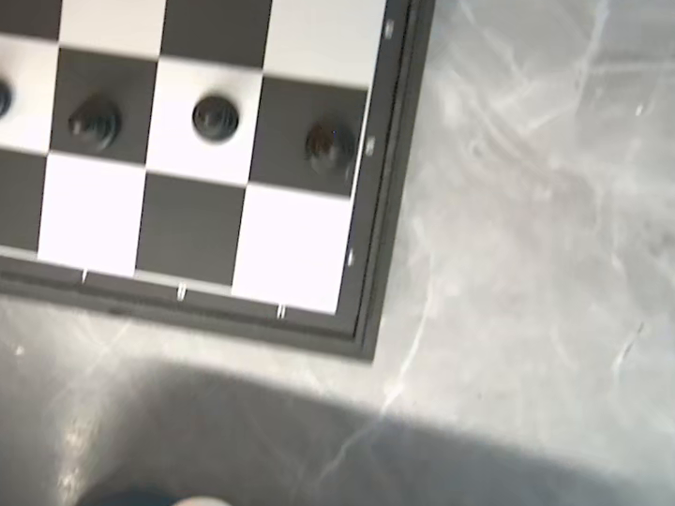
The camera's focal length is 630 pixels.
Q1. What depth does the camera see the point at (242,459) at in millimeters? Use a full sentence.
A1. From the look of it, the point at (242,459) is 250 millimetres from the camera.

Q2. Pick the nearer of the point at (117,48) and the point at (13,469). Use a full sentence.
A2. From the camera's viewpoint, the closer of the point at (117,48) and the point at (13,469) is the point at (117,48).

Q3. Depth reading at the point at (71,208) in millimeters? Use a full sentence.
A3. In camera coordinates, the point at (71,208) has a depth of 209 millimetres.

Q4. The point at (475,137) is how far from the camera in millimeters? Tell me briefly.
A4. The point at (475,137) sits 239 millimetres from the camera.

